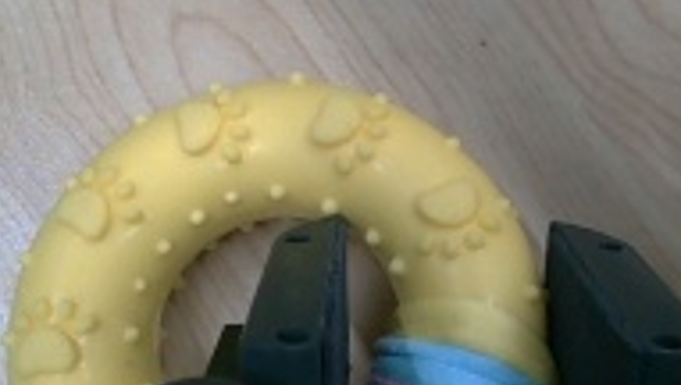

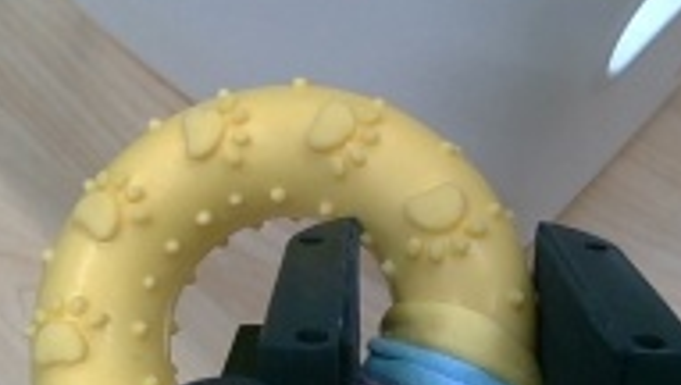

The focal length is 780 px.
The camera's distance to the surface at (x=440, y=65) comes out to 185 mm.
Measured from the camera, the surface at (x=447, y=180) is 102 mm away.
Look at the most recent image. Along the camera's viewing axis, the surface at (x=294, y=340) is 76 mm out.
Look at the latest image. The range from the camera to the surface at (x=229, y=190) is 107 mm.
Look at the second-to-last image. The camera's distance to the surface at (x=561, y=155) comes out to 119 mm.
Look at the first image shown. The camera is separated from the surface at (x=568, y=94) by 122 mm.
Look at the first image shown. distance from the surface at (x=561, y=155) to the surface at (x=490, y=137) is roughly 11 mm
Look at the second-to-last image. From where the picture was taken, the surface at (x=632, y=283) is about 81 mm away.
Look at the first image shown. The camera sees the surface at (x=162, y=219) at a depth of 96 mm.
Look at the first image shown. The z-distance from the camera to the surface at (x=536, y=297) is 92 mm.
